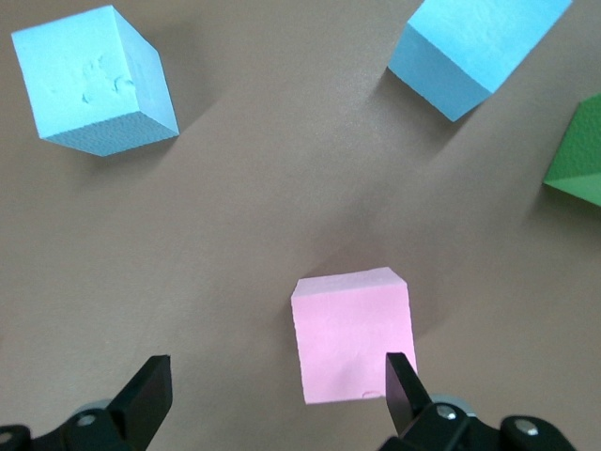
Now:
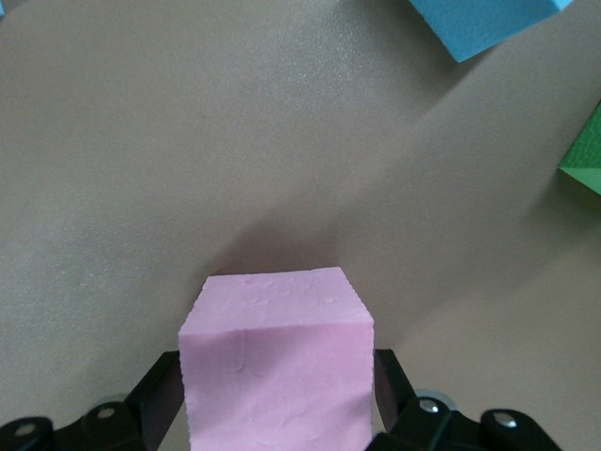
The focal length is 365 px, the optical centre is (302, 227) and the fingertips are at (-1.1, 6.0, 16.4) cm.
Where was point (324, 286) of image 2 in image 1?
[376, 274]
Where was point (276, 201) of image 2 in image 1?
[340, 225]
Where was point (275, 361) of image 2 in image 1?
[348, 312]
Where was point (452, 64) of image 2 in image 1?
[449, 123]
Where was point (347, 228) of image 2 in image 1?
[391, 240]
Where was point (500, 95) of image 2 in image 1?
[488, 138]
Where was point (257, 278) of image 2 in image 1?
[332, 276]
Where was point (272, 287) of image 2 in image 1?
[343, 278]
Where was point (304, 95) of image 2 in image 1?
[352, 155]
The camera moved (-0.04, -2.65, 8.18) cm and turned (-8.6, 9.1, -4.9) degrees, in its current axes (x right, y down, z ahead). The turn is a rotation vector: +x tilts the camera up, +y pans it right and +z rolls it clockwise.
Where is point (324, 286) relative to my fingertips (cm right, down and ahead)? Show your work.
Same point in image 1: (376, 274)
Lens distortion: small
With the camera's turn undone = (376, 274) rotated by (8.6, -9.1, 4.9) degrees = (315, 222)
Shift in y = 222 − 286 = -64 px
Pixels from centre = 222 − 227 = -5 px
Depth = (focal length × move down − pixels from centre × move ahead) / shift = (365 × (-2.65) − (-5) × 8.18) / (-64) = (-967.25 − (-40.9)) / (-64) = -926.35 / (-64) = 14.5 cm
Right of the camera = (x − centre x) × depth / focal length = (324 − 302) × 14.5 / 365 = 0.9 cm
Down from the camera = (y − centre y) × depth / focal length = (286 − 227) × 14.5 / 365 = 2.3 cm
Offset = (right, down, depth) − fingertips = (0.9, 2.3, 14.5) − (-1.1, 6.0, 16.4) = (2.0, -3.7, -1.9) cm
Would the fingertips close on that exact spot? no
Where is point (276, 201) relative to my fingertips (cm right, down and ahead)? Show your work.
Same point in image 1: (340, 225)
Lens distortion: small
With the camera's turn undone = (340, 225) rotated by (8.6, -9.1, 4.9) degrees = (284, 171)
Shift in y = 171 − 201 = -30 px
Pixels from centre = 171 − 227 = -56 px
Depth = (focal length × move down − pixels from centre × move ahead) / shift = (365 × (-2.65) − (-56) × 8.18) / (-30) = (-967.25 − (-458.08)) / (-30) = -509.17 / (-30) = 17.0 cm
Right of the camera = (x − centre x) × depth / focal length = (276 − 302) × 17.0 / 365 = -1.2 cm
Down from the camera = (y − centre y) × depth / focal length = (201 − 227) × 17.0 / 365 = -1.2 cm
Offset = (right, down, depth) − fingertips = (-1.2, -1.2, 17.0) − (-1.1, 6.0, 16.4) = (-0.1, -7.2, 0.6) cm
Would the fingertips close on that exact spot? no
